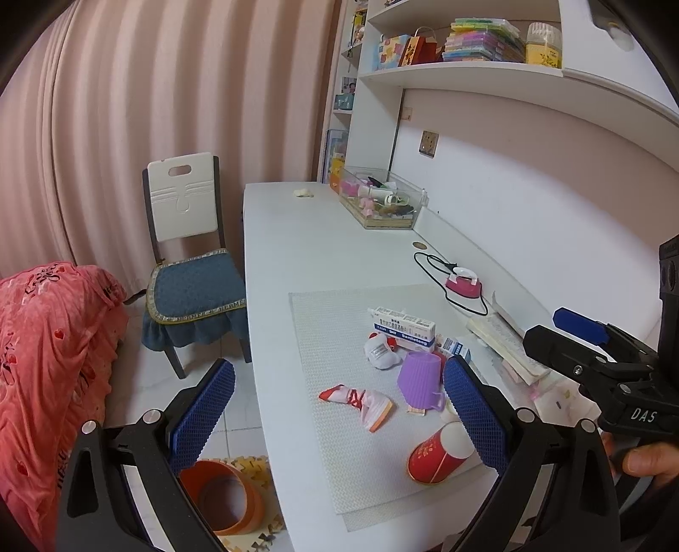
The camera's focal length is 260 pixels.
What depth would a depth sensor at the camera report for the spot at (138, 294)?
In camera coordinates, the spot at (138, 294) has a depth of 139.5 cm.
What's the camera depth reading for the spot at (403, 146)?
The depth of the spot at (403, 146) is 89.5 cm.
The spot at (371, 221) or the spot at (145, 364), which one's closer?
Of the spot at (145, 364) and the spot at (371, 221), the shallower in depth is the spot at (371, 221).
Taking depth into account, what's the distance between the spot at (138, 294) and the spot at (145, 364)?
The spot at (138, 294) and the spot at (145, 364) are 62.1 cm apart.
